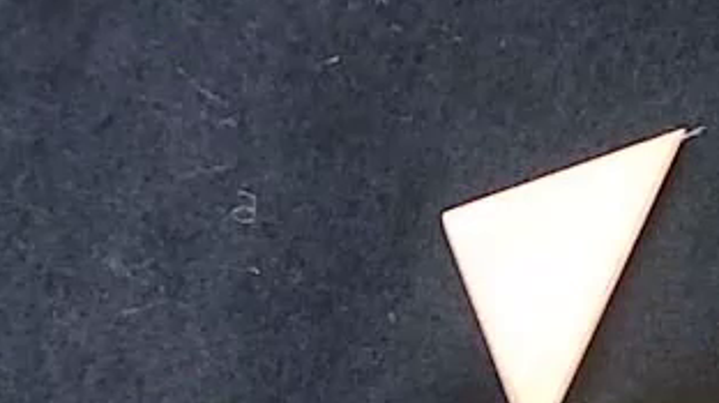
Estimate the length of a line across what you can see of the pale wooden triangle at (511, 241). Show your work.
Actual size ≈ 2.6 cm
Edges: (447, 209), (612, 291)
Size in the image = √((612 - 447)² + (291 - 209)²) = 184 px
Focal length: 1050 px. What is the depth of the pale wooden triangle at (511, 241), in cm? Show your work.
Distance = focal length · actual size / size in the image = 1050 · 2.6 / 184 = 14.8 cm
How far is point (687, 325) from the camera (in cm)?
15.0
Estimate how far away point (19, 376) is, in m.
0.150
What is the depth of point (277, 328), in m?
0.150
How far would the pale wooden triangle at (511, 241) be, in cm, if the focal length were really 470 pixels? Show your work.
Distance = focal length · actual size / size in the image = 470 · 2.6 / 184 = 6.6 cm
